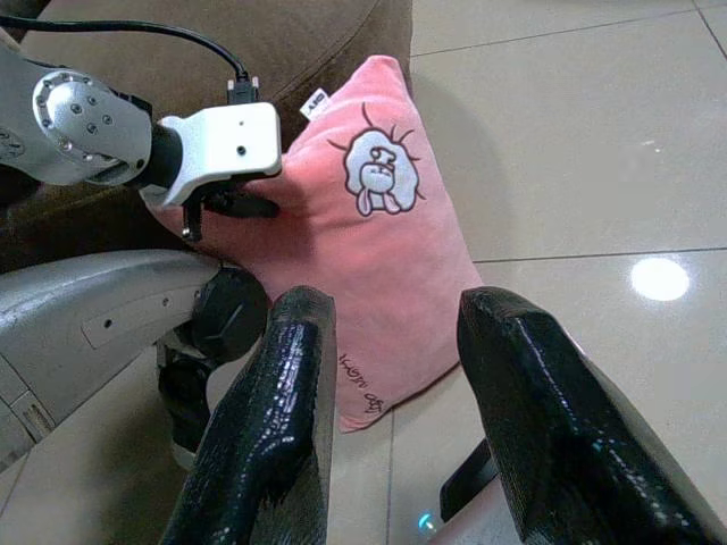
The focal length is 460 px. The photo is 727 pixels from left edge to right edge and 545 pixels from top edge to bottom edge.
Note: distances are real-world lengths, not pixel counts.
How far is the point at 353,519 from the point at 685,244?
0.555 m

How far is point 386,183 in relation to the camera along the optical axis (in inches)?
16.47

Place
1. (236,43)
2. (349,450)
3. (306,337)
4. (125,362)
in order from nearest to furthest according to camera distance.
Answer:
(306,337)
(125,362)
(236,43)
(349,450)

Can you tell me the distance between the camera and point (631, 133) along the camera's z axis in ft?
2.441

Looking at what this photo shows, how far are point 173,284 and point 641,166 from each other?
27.04 inches

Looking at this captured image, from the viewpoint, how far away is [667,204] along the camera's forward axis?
66.2cm

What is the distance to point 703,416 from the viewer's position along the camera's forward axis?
50.8 centimetres

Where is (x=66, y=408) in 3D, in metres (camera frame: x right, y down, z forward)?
(-0.189, 0.089, 0.296)

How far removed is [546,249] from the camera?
0.665m

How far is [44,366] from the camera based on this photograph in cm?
27.9

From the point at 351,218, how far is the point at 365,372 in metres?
0.175

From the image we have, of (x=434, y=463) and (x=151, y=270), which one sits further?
(x=434, y=463)

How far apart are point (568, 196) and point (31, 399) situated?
2.259 ft

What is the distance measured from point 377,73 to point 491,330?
1.248 feet

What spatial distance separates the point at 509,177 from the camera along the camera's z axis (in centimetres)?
74.6

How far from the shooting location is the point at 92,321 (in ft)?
0.994

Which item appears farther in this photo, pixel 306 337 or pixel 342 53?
pixel 342 53

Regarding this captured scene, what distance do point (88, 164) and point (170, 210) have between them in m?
0.100

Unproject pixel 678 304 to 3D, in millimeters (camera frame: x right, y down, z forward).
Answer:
(395, 46, 582)

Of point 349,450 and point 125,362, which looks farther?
point 349,450

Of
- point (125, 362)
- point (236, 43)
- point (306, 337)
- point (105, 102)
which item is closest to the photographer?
point (306, 337)

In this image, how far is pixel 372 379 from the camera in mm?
500

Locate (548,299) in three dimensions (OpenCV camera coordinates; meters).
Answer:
(0.248, 0.042, 0.625)
